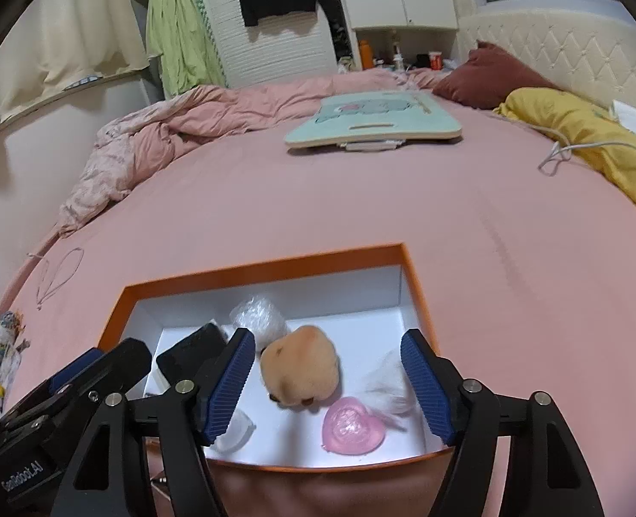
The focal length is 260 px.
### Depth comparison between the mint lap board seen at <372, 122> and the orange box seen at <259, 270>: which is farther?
The mint lap board

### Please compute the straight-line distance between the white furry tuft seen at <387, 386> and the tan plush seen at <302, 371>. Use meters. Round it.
0.05 m

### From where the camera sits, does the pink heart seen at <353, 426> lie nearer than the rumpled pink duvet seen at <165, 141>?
Yes

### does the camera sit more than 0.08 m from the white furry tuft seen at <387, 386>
Yes

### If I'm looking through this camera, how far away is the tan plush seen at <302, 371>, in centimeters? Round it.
15 cm

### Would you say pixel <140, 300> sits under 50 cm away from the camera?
Yes

